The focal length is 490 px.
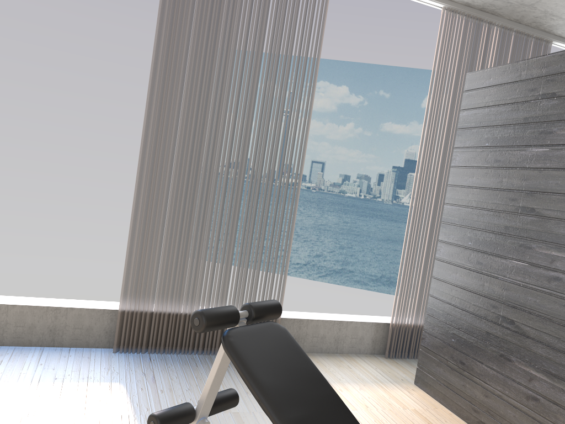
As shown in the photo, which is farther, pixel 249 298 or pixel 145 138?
pixel 249 298

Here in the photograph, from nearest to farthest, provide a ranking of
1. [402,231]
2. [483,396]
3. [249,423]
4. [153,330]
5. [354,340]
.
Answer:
[249,423], [483,396], [153,330], [354,340], [402,231]

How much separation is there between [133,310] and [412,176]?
1184 inches

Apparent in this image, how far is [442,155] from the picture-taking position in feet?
12.6

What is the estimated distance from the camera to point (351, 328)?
149 inches

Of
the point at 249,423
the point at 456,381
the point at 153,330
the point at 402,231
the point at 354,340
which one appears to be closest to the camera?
the point at 249,423

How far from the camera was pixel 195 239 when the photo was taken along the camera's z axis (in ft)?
10.6

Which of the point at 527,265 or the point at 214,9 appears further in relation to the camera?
the point at 214,9

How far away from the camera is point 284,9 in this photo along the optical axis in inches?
129

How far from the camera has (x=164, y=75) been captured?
3.09 meters

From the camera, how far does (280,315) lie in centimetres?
203

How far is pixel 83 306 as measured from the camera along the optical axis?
10.3ft

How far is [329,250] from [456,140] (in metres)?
29.7

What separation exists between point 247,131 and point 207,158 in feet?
1.07

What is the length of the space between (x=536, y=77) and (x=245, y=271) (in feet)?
7.00

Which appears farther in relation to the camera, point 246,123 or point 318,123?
point 318,123

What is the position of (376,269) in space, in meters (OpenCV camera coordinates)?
(6.19, 3.76, 32.20)

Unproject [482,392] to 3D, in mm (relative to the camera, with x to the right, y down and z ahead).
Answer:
(1146, 1032, 2803)

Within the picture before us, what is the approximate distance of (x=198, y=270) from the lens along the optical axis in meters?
3.28

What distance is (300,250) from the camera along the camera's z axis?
3306 cm

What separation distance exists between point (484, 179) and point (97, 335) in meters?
2.64

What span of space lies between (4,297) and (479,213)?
3016mm

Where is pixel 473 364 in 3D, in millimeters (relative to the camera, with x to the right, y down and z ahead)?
(1128, 899, 2895)
